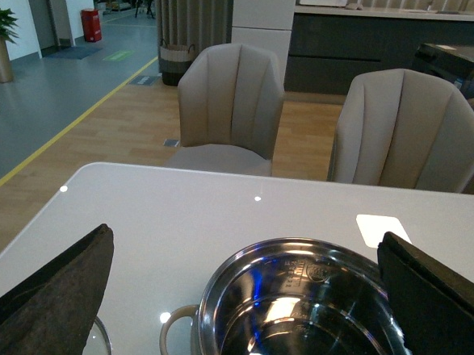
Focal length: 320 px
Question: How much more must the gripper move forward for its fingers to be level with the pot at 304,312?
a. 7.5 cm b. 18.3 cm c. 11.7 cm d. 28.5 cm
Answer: b

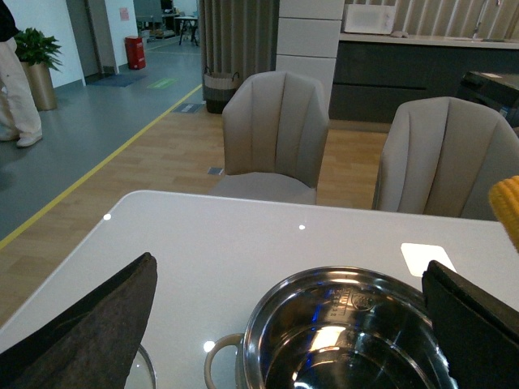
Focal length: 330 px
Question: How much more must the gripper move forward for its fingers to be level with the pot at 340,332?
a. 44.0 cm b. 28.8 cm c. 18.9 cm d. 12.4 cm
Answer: c

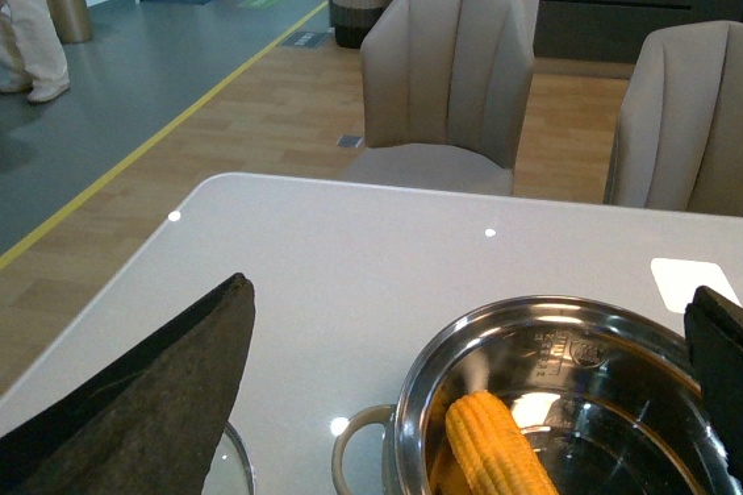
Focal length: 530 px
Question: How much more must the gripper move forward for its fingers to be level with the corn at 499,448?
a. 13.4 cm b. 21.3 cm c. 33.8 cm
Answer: a

